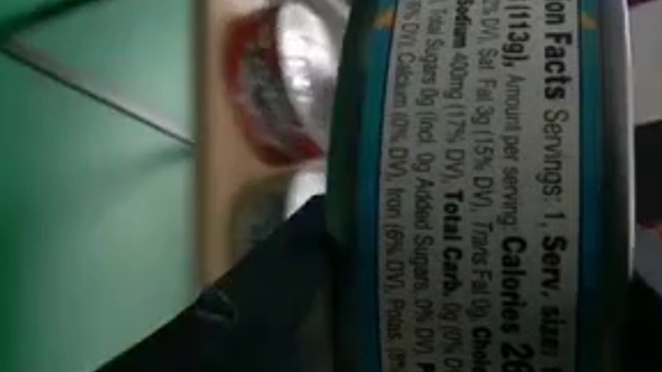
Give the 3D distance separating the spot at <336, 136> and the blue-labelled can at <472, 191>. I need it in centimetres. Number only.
1.7
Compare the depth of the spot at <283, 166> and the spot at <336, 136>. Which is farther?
spot at <283, 166>
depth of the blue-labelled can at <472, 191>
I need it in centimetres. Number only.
8.2
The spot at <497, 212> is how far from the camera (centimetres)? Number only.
8.1
